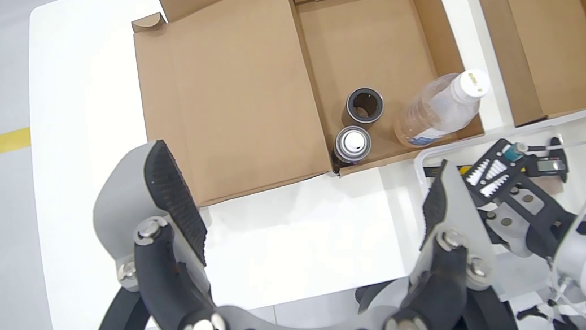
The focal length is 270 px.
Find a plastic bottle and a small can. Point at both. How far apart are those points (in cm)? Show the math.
Plastic bottle: pixel (449, 103), depth ~ 27.8 cm
Small can: pixel (353, 142), depth ~ 32.7 cm
Difference across the image ~ 10.1 cm
Depth difference = 32.7 - 27.8 = 4.9 cm
Total distance = sqrt(difference across the image**2 + depth difference**2) = sqrt(10.1**2 + 4.9**2) = 11.2 cm
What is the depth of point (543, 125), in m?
0.33
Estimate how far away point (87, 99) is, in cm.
44.6
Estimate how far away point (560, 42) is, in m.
0.45
